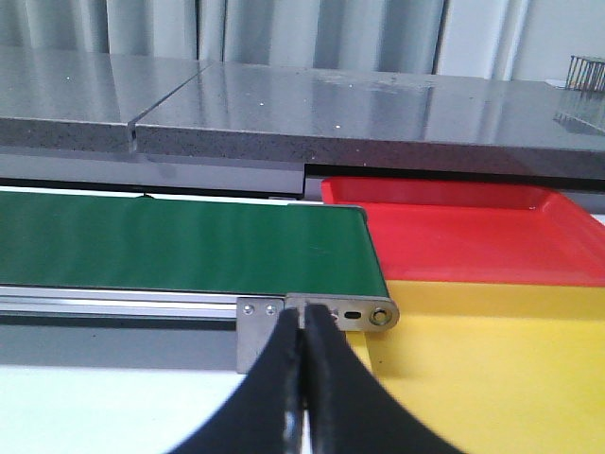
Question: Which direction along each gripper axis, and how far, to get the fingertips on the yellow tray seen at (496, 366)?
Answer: right: 149 millimeters, down: 167 millimeters and forward: 204 millimeters

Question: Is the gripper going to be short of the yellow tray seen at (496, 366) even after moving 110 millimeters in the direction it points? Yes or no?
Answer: yes

